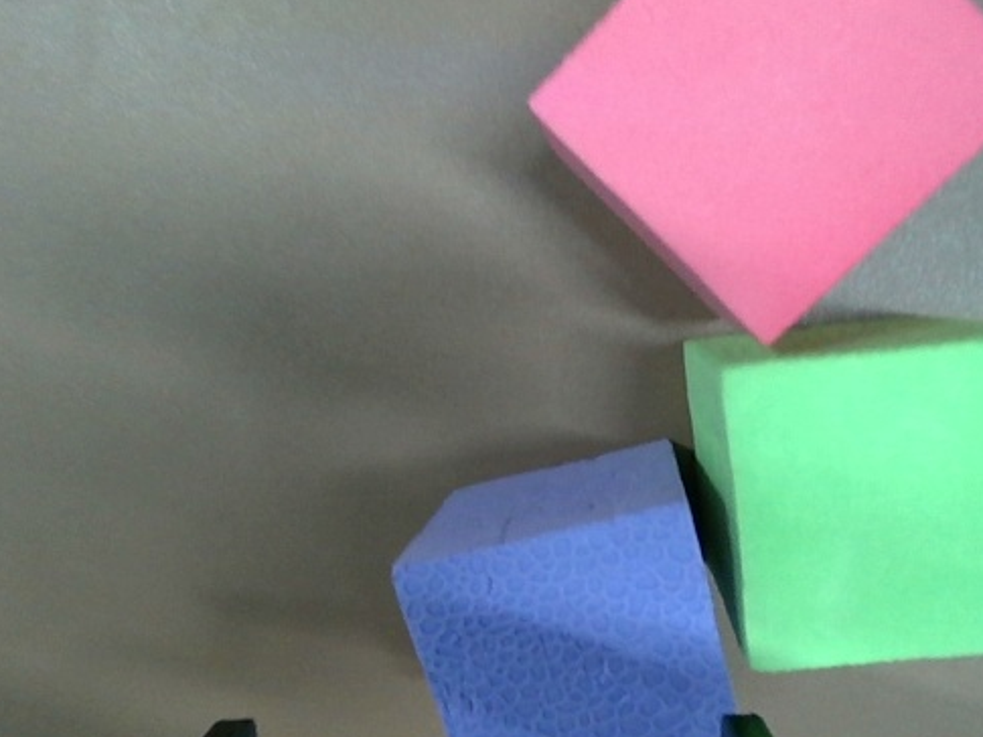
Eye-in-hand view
If the green cube at (884, 460) were pushed directly toward the centre of the photo, which way would it move in the image, left or right? Left
Relative to the gripper in the camera image, which side does the green cube at (884, 460) leave unoccupied, left or right? Left
If the image were mistakenly rotated 180 degrees, which side of centre would the pink block at (763, 108) land on, left or right? Left
